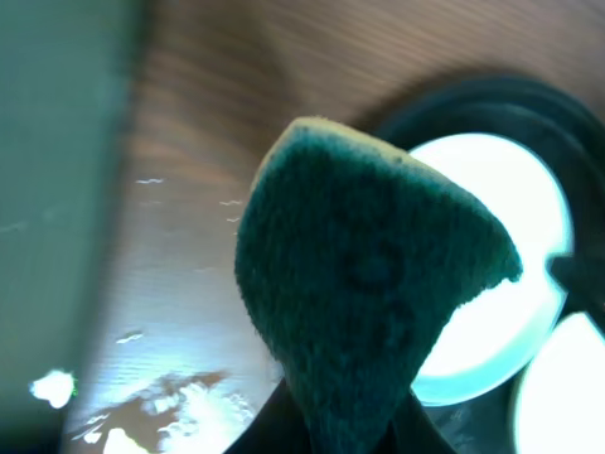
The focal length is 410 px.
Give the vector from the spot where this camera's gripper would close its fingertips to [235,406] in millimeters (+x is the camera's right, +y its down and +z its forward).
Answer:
(-49, 76, 160)

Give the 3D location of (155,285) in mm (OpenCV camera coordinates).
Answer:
(-81, 33, 236)

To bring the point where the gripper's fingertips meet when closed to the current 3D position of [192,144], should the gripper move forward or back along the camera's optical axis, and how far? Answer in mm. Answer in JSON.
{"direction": "forward", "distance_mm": 142}

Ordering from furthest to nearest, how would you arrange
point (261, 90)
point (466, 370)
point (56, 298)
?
point (466, 370) > point (261, 90) > point (56, 298)

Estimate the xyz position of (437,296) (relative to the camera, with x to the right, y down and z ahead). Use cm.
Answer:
(2.1, 1.1, 6.3)

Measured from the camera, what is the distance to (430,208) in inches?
2.44

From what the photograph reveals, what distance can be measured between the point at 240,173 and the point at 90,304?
0.346 feet

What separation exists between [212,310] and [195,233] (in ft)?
0.152

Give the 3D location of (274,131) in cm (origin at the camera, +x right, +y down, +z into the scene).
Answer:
(-1.6, -5.7, 25.0)

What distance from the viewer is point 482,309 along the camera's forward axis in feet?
0.997

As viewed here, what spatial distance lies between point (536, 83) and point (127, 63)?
0.279 metres

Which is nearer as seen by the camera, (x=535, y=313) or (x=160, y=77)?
(x=160, y=77)

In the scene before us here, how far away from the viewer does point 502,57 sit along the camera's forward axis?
299 mm

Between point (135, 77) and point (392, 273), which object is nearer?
point (392, 273)

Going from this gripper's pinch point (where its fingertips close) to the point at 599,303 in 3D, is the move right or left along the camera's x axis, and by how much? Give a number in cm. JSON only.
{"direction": "right", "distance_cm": 19.4}

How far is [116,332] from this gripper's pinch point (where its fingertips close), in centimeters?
17.5

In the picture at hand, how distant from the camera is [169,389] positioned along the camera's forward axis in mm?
242

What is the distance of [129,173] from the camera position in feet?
0.746

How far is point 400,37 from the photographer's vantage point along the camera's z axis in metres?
0.271

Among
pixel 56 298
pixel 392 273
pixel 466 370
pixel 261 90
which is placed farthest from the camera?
pixel 466 370

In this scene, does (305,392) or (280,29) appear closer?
(305,392)

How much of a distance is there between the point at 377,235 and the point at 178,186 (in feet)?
0.634

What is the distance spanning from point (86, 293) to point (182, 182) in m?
0.076

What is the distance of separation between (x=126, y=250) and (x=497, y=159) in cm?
25.7

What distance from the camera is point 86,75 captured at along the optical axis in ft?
0.703

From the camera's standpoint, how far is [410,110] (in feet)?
0.880

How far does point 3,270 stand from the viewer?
211 millimetres
